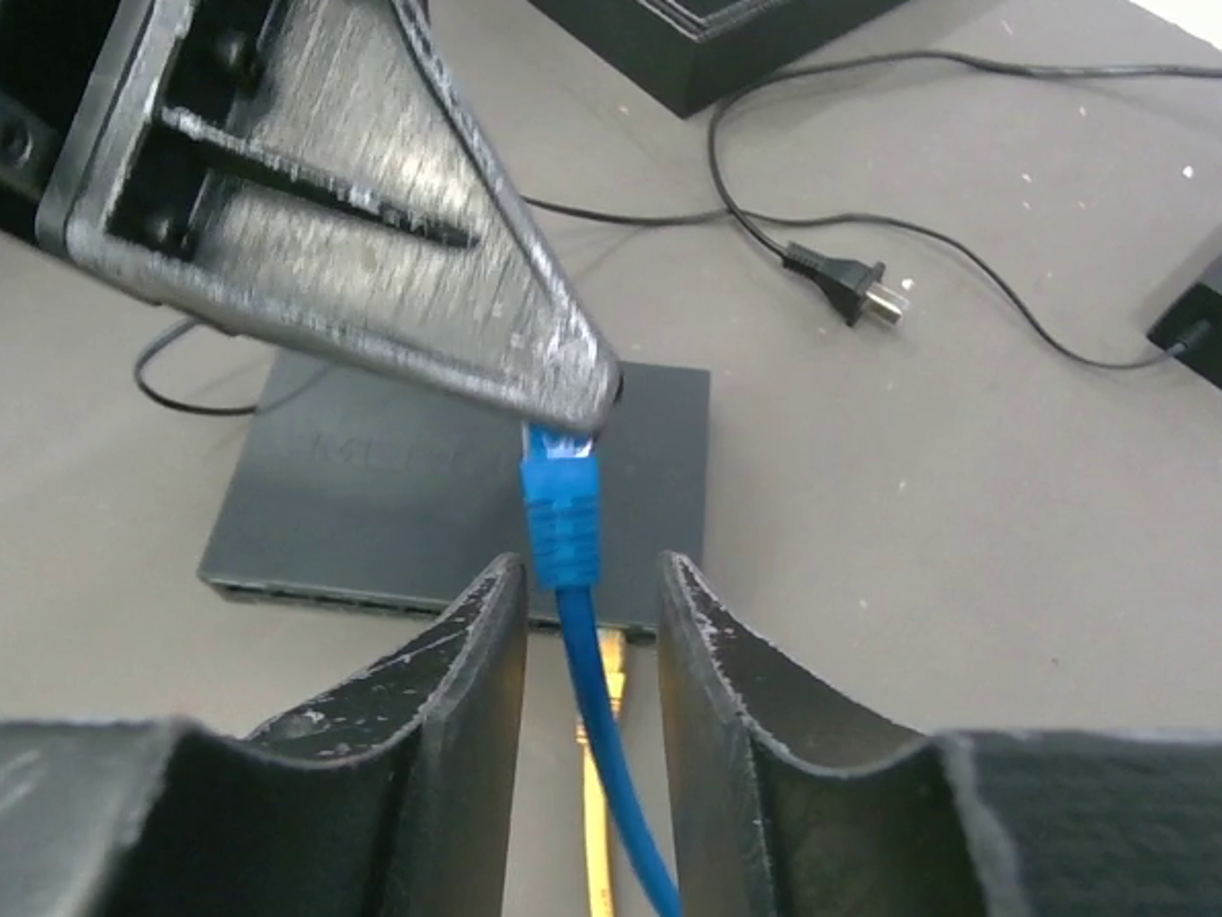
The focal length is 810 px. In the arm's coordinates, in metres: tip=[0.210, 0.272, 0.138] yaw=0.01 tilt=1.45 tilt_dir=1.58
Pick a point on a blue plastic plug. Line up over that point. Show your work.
Blue plastic plug: at (562, 507)
Where the gripper would land: (592, 573)
Error right in the image ≈ -0.006 m
Error up in the image ≈ 0.002 m
Image right, in the arm's axes = (cos(yaw), sin(yaw)) = (cos(0.01), sin(0.01)) = (1.000, 0.010)
Image up, in the arm's axes = (-sin(yaw), cos(yaw)) = (-0.010, 1.000)
Move = error right · image right + error up · image up = -0.006 · (1.000, 0.010) + 0.002 · (-0.010, 1.000) = (-0.006, 0.002) m
New position = tip + move = (0.210, 0.272) + (-0.006, 0.002) = (0.204, 0.274) m
Distance to move = √((-0.006)² + 0.002²) = 0.006 m
Lined up before the move (within 0.02 m)? 0.006 < 0.02, so yes
